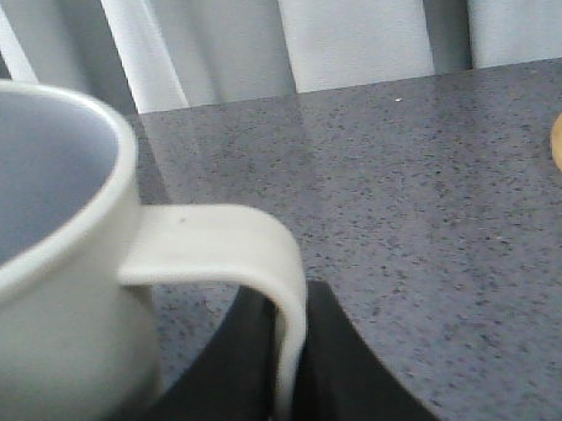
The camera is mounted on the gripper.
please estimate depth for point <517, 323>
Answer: About 22.1 cm
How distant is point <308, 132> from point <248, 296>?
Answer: About 29.3 cm
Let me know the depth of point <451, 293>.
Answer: About 24.0 cm
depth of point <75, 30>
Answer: About 50.3 cm
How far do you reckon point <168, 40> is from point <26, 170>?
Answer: About 37.0 cm
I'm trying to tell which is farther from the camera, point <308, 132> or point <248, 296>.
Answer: Point <308, 132>
